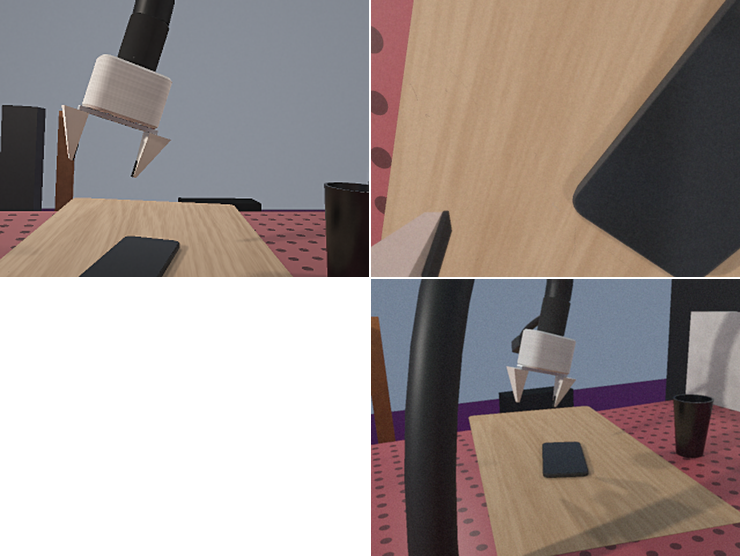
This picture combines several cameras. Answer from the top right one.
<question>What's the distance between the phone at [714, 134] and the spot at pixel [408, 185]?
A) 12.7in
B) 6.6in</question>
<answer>B</answer>
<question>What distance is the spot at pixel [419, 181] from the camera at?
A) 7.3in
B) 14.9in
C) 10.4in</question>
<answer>C</answer>
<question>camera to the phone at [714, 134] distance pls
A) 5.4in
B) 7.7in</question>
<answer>B</answer>
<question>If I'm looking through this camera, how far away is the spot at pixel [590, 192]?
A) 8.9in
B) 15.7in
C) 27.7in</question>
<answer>A</answer>
